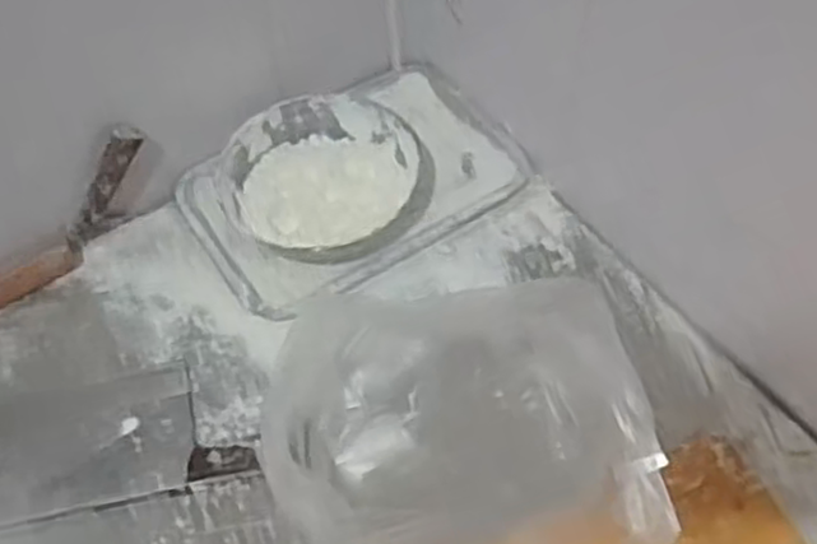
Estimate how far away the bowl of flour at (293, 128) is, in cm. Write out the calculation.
Opposite edges: (218, 177), (436, 177)
Physical span ≈ 20.0 cm
Apparent span = 436 - 218 = 218 px
Focal length ≈ 920 px
Depth = focal length × physical span / apparent span = 920 × 20.0 / 218 = 84.4 cm
